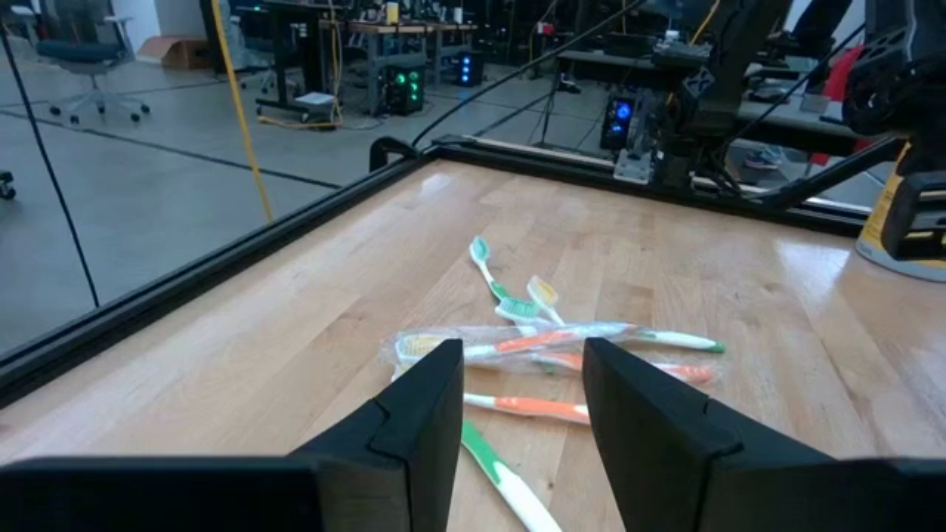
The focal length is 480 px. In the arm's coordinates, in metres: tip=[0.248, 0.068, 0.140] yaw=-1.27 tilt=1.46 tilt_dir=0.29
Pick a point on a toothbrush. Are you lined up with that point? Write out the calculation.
Toothbrush: pixel (513, 489)
Spot straight below the gripper: below the image
Error right in the image: about 0.020 m
Error up in the image: about 0.080 m
Image right, in the arm's axes = (cos(yaw), sin(yaw)) = (cos(-1.27), sin(-1.27)) = (0.296, -0.955)
Image up, in the arm's axes = (-sin(yaw), cos(yaw)) = (0.955, 0.296)
Move = error right * image right + error up * image up = 0.020 * (0.296, -0.955) + 0.080 * (0.955, 0.296) = (0.082, 0.005) m
Target = tip + move = (0.248, 0.068) + (0.082, 0.005) = (0.330, 0.073) m
Length of the move = sqrt(0.082^2 + 0.005^2) = 0.082 m
Lined up (within 0.02 m)? 0.082 >= 0.02, so no
